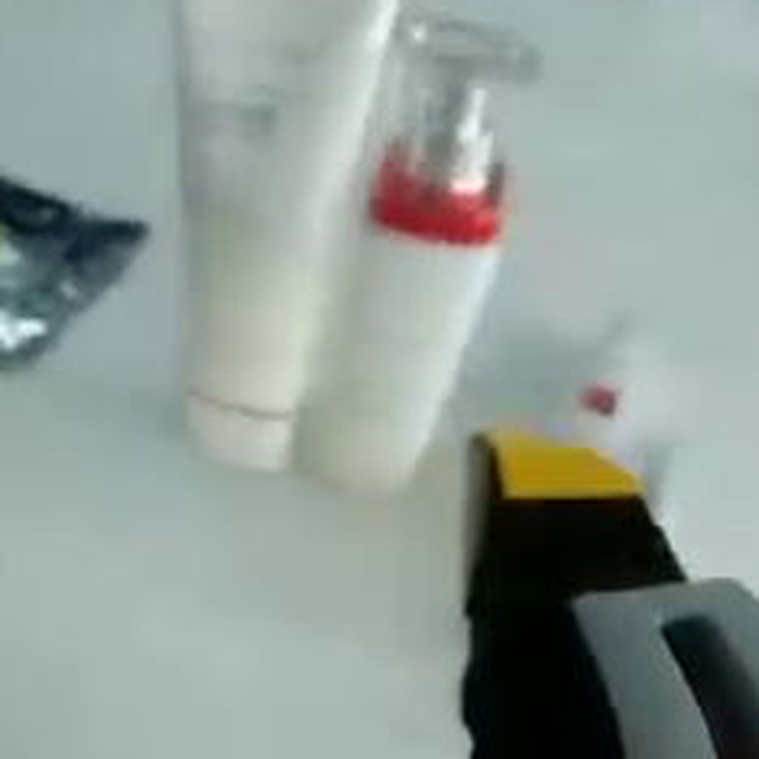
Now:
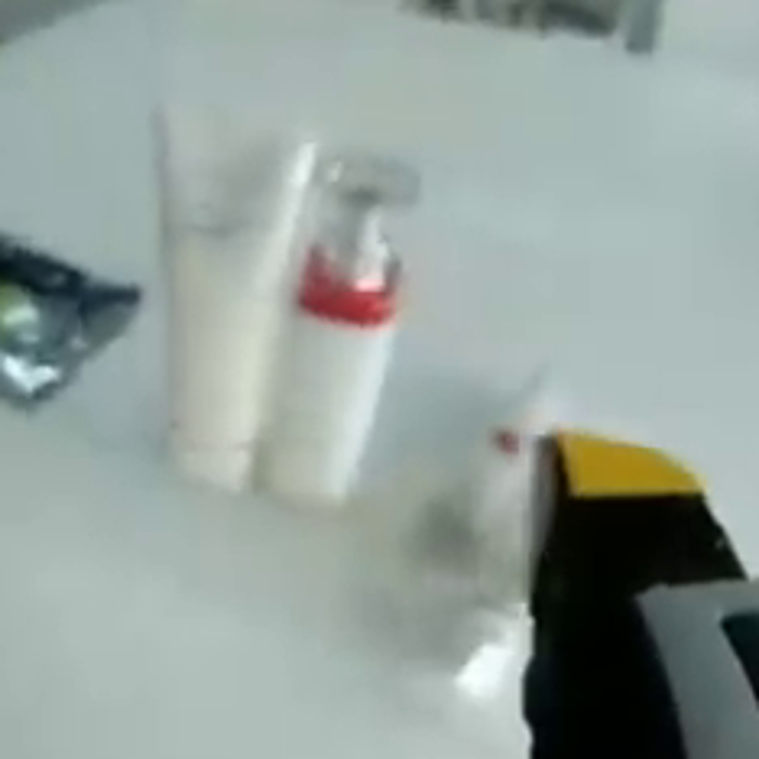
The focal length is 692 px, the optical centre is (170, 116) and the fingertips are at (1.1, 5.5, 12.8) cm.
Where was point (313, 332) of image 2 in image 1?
[389, 256]
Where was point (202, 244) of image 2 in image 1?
[240, 139]
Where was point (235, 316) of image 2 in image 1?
[281, 240]
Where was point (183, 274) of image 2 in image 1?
[212, 182]
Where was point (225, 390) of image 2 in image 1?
[264, 341]
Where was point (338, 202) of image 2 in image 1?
[429, 74]
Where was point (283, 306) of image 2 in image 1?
[350, 222]
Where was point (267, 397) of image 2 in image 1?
[319, 348]
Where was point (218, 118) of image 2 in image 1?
out of view
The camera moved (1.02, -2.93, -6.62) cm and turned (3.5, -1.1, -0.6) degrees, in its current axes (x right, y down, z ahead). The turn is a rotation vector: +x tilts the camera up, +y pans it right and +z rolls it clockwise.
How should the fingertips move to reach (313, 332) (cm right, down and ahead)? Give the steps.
In image 1: (389, 256)
Lens distortion: small
Without the rotation = (389, 256) rotated by (-3.5, 1.1, 0.6) degrees = (405, 304)
Disparity in x = 405 − 313 = 92 px
Pixels from centre = 405 − 170 = 235 px
Depth = (focal length × move right − pixels from centre × move ahead) / disparity = (692 × 1.02 − 235 × (-6.62)) / 92 = (705.84 − (-1555.7)) / 92 = 2261.54 / 92 = 24.6 cm
Right of the camera ≈ 5.3 cm
Down from the camera ≈ 8.1 cm
Offset = (right, down, depth) − fingertips = (5.3, 8.1, 24.6) − (1.1, 5.5, 12.8) = (4.2, 2.6, 11.8) cm
Would the fingertips close on that exact spot? no
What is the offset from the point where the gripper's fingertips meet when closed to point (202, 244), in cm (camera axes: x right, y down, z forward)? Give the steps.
In image 1: (240, 139)
Lens distortion: small
Without the rotation = (240, 139) rotated by (-3.5, 1.1, 0.6) degrees = (253, 182)
Disparity in y = 182 − 244 = -62 px
Pixels from centre = 182 − 116 = 66 px
Depth = (focal length × move down − pixels from centre × move ahead) / disparity = (692 × (-2.93) − 66 × (-6.62)) / (-62) = (-2027.56 − (-436.92)) / (-62) = -1590.64 / (-62) = 25.7 cm
Right of the camera = (x − centre x) × depth / focal length = (202 − 170) × 25.7 / 692 = 1.2 cm
Down from the camera = (y − centre y) × depth / focal length = (244 − 116) × 25.7 / 692 = 4.8 cm
Offset = (right, down, depth) − fingertips = (1.2, 4.8, 25.7) − (1.1, 5.5, 12.8) = (0.1, -0.7, 12.9) cm
Would the fingertips close on that exact spot? no
